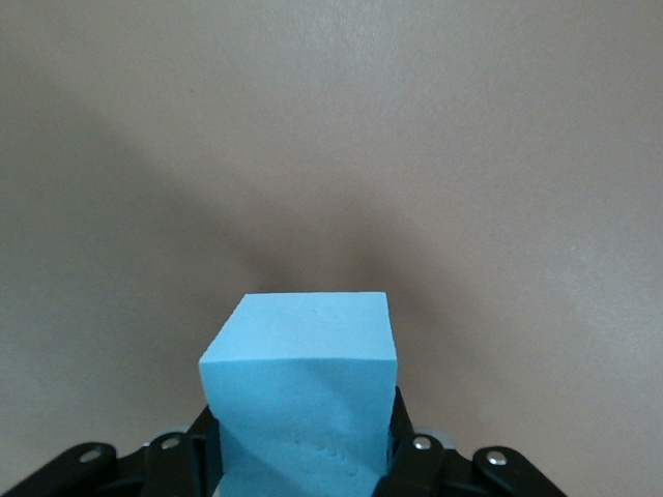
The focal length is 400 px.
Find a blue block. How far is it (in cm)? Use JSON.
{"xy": [297, 370], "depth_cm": 12.1}
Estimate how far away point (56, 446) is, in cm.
26.1
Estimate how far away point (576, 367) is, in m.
0.238
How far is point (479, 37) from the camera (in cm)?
18.4
